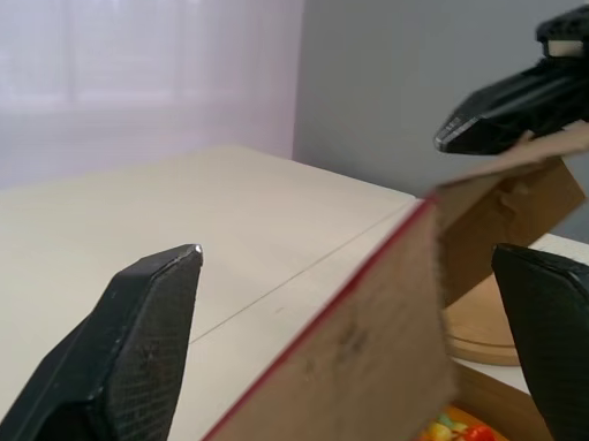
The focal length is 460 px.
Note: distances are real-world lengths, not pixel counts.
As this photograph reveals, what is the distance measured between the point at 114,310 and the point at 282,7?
0.930m

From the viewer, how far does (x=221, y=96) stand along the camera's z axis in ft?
2.840

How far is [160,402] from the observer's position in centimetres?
7.6

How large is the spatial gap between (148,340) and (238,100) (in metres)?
0.865

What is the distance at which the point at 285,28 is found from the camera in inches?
35.87

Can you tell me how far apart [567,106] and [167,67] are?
0.724 metres

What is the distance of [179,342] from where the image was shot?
0.086m

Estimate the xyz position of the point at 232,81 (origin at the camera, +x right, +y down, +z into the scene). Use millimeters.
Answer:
(-119, -266, 869)

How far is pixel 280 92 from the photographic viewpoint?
0.956 m

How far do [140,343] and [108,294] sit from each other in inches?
0.45

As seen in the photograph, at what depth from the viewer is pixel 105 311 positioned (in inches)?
2.75

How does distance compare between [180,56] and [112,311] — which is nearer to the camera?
[112,311]

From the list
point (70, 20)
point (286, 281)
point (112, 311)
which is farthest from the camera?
point (70, 20)

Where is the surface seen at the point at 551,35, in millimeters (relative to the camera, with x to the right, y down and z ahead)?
(107, -77, 184)

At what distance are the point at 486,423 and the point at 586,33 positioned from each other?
8.85 inches

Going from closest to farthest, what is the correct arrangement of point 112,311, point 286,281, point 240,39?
1. point 112,311
2. point 286,281
3. point 240,39

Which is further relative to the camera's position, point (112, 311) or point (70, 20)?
point (70, 20)

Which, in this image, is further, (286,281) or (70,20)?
(70,20)

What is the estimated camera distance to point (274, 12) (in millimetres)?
882

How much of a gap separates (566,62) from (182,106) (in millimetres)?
726

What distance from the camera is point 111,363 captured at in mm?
61

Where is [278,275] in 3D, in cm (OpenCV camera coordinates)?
(-1.5, 5.3, 43.5)

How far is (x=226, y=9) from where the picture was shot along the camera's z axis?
81.7 cm
